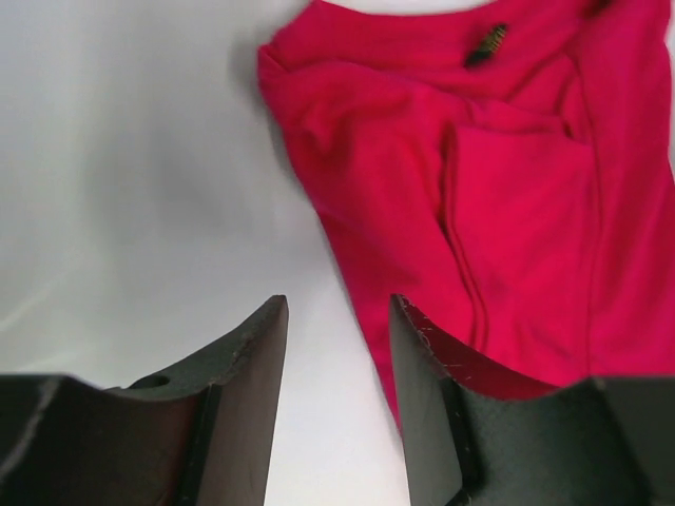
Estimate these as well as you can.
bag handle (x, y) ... No bag handle visible.
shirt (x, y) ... <496, 211>
